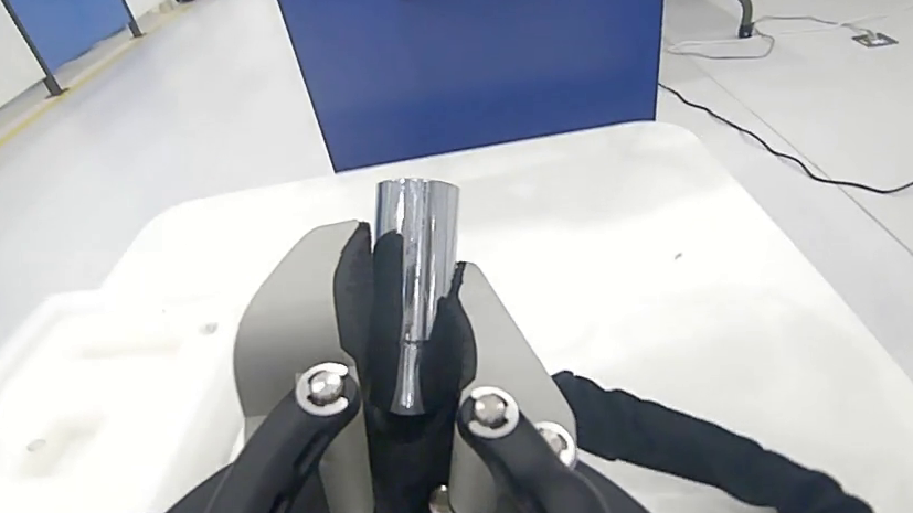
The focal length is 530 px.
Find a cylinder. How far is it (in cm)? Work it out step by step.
Pixel: (423, 210)
Edges: (407, 414), (418, 179)
Size in the image = √((418 − 407)² + (414 − 179)²) = 235 px
Real size ≈ 5.3 cm
Distance from the camera = focal length × real size / size in the image = 530 × 5.3 / 235 = 12.0 cm
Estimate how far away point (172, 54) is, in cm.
400.8
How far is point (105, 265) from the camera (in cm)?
175.1
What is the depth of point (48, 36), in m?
3.838
